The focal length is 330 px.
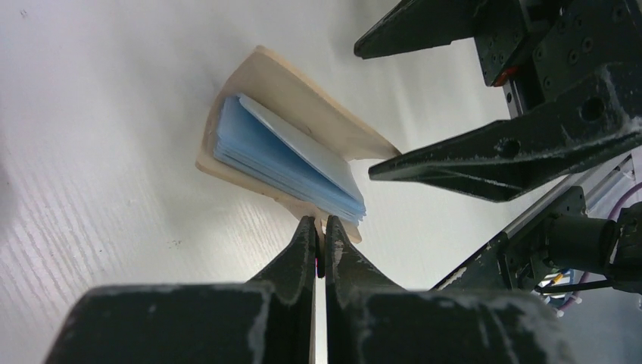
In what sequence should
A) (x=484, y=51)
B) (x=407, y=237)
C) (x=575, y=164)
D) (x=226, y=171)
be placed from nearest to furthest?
(x=575, y=164) < (x=226, y=171) < (x=484, y=51) < (x=407, y=237)

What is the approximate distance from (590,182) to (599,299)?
0.600 ft

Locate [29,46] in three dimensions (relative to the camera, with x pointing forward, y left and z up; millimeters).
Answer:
(162, 148, 68)

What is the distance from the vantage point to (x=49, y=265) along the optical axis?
16.6cm

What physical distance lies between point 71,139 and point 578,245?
0.46 metres

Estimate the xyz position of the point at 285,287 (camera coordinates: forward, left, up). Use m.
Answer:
(0.073, 0.009, -0.023)

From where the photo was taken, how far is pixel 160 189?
0.631ft

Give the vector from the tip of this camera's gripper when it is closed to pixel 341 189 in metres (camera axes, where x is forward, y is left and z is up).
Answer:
(0.030, -0.010, 0.015)

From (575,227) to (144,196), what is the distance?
42.8 cm

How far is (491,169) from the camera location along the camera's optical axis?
0.534ft

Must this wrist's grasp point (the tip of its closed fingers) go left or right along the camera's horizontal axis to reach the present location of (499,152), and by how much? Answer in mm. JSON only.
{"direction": "right", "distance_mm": 75}

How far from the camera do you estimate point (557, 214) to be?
398 millimetres

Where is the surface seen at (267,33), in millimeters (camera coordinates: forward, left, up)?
(226, 41, 103)

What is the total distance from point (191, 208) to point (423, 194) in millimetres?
202

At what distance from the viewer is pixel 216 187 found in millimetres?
209

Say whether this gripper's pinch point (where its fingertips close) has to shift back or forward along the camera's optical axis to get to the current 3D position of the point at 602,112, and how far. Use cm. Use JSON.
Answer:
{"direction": "back", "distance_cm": 4.5}

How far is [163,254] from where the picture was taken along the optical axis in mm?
193

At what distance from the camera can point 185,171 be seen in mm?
199

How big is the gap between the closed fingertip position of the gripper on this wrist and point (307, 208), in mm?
24

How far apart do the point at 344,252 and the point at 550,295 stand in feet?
1.43

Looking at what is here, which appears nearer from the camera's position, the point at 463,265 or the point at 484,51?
the point at 484,51

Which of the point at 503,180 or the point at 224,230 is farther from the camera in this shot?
the point at 224,230

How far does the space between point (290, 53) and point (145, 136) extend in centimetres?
11.3

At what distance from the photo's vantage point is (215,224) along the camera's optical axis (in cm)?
20.9

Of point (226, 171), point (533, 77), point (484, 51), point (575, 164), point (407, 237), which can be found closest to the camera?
point (575, 164)

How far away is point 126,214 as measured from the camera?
0.602 feet

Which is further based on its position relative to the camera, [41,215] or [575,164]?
[41,215]
